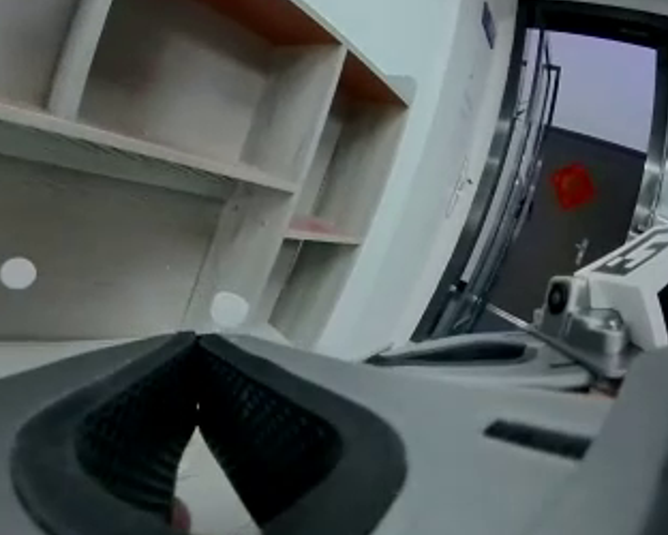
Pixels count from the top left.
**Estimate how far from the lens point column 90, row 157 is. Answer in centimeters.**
28.2cm.

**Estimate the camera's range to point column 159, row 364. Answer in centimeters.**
8.1cm.

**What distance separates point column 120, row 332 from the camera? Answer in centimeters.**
46.2cm.

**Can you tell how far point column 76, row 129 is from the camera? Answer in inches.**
6.9in.

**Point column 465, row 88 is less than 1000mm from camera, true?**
No.

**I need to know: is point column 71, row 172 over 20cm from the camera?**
Yes.

